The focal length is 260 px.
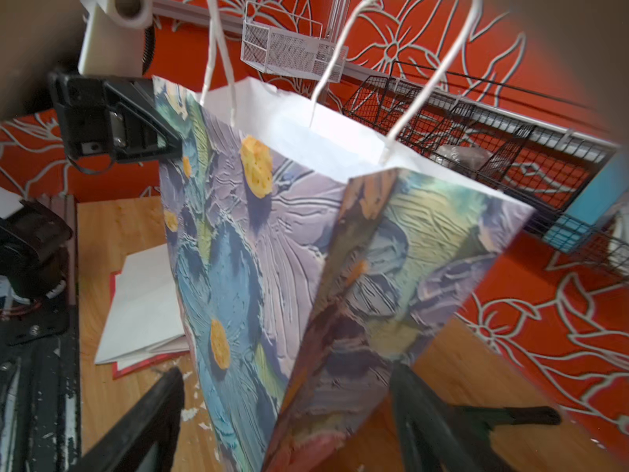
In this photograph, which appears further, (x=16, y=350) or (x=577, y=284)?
(x=577, y=284)

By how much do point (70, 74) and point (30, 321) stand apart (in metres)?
0.387

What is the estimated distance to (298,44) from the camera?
25.81 inches

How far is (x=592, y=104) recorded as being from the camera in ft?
1.603

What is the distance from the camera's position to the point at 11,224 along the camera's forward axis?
0.334 meters

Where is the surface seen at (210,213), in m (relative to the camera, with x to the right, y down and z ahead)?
(-0.074, -0.015, 0.180)

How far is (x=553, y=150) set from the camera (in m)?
0.525

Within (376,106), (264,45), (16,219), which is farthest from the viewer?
(376,106)

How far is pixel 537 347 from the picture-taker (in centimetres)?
60.8

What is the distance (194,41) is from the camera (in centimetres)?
61.6

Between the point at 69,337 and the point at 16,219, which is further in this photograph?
the point at 69,337

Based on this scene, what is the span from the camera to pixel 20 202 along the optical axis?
0.353 metres

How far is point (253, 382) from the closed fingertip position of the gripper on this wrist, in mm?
87

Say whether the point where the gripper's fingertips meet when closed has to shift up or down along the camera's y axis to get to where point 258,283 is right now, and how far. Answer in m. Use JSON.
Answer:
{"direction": "up", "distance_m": 0.025}

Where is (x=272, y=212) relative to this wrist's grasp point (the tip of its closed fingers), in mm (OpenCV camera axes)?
(-10, -58, 22)

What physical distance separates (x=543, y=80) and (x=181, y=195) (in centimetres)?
66.3

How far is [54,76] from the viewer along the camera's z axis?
0.204 meters

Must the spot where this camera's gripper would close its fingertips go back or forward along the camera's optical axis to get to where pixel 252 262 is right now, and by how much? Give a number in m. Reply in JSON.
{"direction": "forward", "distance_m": 0.047}

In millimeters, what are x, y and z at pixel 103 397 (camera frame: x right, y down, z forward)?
(-290, 207, 338)

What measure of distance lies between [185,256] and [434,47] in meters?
0.714

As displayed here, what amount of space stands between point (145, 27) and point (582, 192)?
563 mm

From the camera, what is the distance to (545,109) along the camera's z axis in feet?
1.748

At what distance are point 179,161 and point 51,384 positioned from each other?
367 mm

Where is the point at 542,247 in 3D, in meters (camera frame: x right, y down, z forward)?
(0.452, 0.021, 0.580)

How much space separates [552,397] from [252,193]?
30.23 inches

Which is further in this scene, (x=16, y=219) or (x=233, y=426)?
(x=16, y=219)

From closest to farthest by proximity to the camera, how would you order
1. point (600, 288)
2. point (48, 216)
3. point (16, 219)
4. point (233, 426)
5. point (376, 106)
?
point (233, 426) → point (16, 219) → point (48, 216) → point (600, 288) → point (376, 106)
